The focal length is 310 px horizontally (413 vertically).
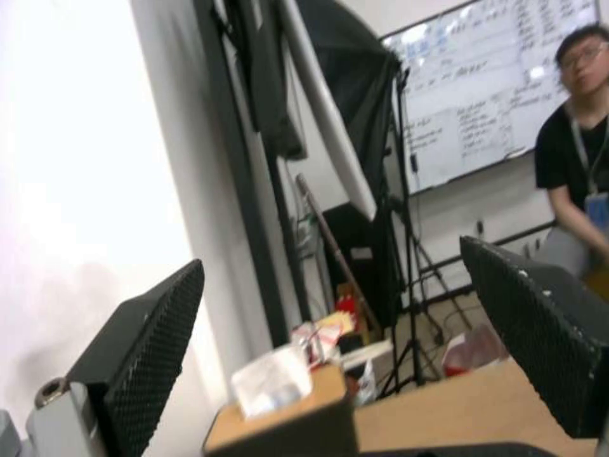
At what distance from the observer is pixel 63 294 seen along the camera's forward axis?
549mm

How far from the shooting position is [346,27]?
1.047m

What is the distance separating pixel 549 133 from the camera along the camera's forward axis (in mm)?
1477

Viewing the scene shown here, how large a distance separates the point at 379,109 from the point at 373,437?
0.859m

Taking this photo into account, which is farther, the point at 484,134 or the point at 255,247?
the point at 484,134

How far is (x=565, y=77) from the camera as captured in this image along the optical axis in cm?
132.8

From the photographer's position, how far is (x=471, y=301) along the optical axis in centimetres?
232.8

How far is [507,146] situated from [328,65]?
1768 mm

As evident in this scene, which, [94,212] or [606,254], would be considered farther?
[606,254]

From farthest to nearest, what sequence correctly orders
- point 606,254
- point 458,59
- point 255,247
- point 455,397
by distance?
point 458,59
point 606,254
point 255,247
point 455,397

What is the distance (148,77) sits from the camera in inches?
20.43

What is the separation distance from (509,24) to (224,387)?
2502mm

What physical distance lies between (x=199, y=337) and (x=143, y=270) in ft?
0.432

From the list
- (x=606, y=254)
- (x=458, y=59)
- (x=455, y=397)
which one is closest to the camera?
(x=455, y=397)

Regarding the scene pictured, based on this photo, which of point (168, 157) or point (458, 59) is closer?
point (168, 157)

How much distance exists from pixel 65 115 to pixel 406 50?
210.7 centimetres

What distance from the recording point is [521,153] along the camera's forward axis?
7.046 ft

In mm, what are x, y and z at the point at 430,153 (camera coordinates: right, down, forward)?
(899, -416, 2179)

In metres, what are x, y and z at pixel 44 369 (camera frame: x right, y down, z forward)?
(-0.481, 0.191, 0.566)

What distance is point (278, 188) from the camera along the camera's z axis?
1.130m

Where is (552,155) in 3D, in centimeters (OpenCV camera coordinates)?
(119.1, -27.4, 145.9)

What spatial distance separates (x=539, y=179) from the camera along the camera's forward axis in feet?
5.052

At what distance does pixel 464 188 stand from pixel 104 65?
7.985 feet
